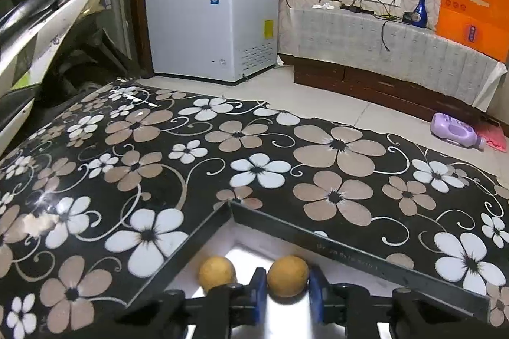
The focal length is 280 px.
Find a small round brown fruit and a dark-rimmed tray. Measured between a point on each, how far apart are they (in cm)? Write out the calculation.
Small round brown fruit: pixel (288, 273), depth: about 14.4 cm
Dark-rimmed tray: pixel (356, 257), depth: about 14.8 cm
Gap in the image plane: about 3.8 cm
Depth gap = 14.8 - 14.4 = 0.4 cm
Distance = sqrt(gap in the image plane^2 + depth gap^2) = sqrt(3.8^2 + 0.4^2) = 3.8 cm
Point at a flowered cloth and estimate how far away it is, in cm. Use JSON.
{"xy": [133, 186], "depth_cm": 24.2}
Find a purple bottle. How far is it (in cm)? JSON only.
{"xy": [454, 131], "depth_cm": 118.3}
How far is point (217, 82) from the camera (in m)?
1.659
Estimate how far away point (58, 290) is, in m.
0.156
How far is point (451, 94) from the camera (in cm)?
119.9
